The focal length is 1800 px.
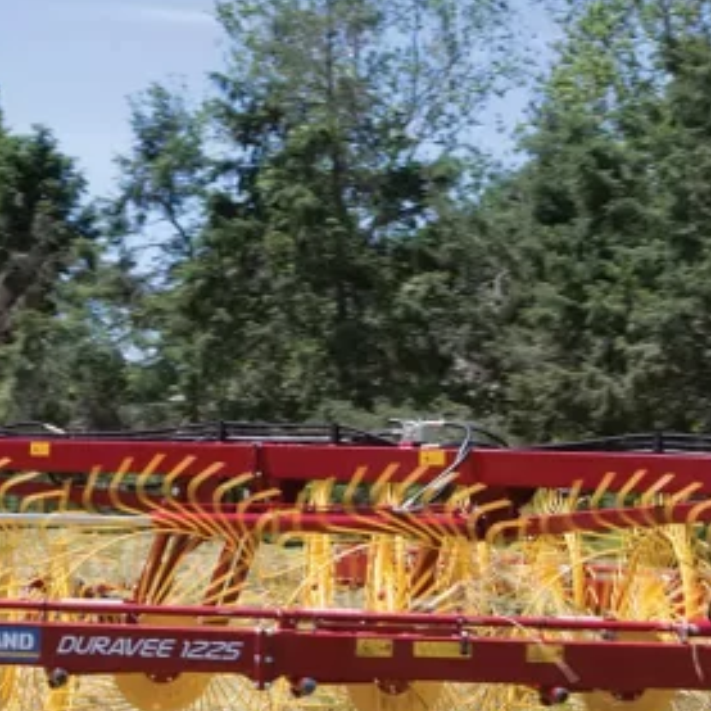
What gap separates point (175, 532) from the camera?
5.19m

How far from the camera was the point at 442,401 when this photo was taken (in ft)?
50.1

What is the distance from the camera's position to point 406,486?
17.5 feet

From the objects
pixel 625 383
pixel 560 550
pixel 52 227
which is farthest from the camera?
pixel 52 227

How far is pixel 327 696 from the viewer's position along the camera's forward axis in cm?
520

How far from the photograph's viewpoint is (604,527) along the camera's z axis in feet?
17.4

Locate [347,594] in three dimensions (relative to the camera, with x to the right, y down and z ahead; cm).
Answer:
(-2, 72, 539)

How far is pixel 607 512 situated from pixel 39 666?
1716mm

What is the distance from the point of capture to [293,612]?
15.4 ft

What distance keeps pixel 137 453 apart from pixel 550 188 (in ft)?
37.2

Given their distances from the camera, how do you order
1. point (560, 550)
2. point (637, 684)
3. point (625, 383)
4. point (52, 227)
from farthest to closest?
point (52, 227) > point (625, 383) > point (560, 550) > point (637, 684)

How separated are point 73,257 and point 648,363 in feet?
20.5

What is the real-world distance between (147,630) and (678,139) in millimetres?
11502

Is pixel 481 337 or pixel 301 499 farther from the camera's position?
pixel 481 337

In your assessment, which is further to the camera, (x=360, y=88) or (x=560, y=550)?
(x=360, y=88)

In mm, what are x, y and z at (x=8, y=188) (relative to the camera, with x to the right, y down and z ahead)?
(-3633, -1751, 18901)

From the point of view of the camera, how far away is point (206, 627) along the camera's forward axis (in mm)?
4728

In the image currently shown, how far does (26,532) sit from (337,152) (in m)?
11.4

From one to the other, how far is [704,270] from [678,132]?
1488mm

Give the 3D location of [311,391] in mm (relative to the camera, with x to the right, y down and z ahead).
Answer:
(-384, 316, 15883)

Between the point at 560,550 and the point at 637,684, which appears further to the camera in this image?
the point at 560,550

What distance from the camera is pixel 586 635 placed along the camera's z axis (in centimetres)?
493

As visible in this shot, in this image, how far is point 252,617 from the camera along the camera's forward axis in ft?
15.5
